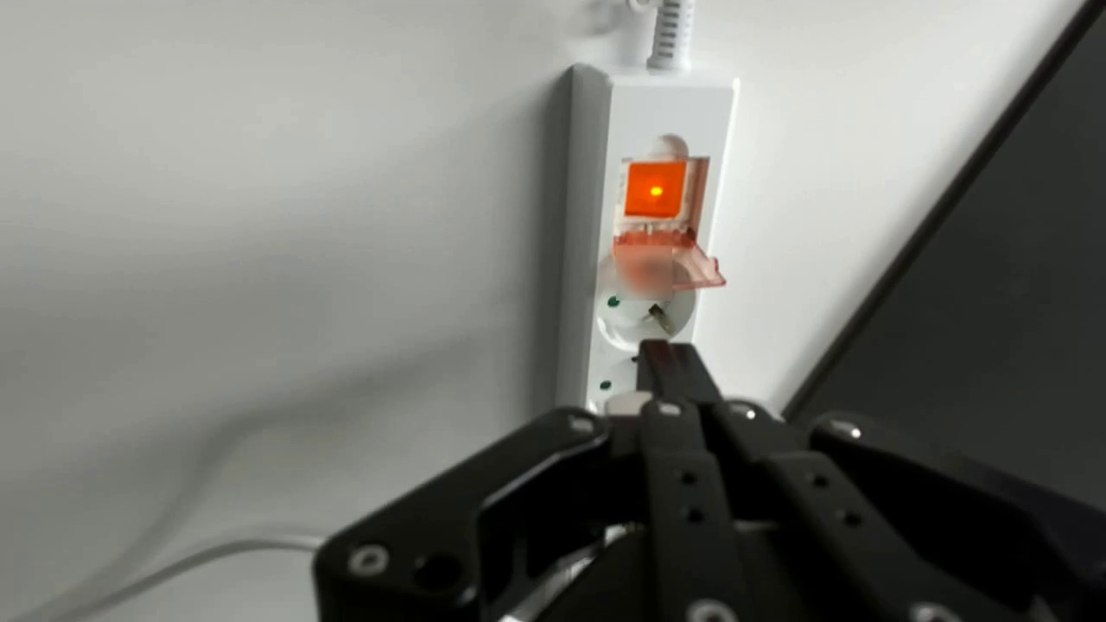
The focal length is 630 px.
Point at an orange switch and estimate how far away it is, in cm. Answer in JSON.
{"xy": [654, 184], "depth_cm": 23.5}
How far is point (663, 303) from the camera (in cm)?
26.6
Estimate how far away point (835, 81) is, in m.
0.265
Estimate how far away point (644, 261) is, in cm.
23.9
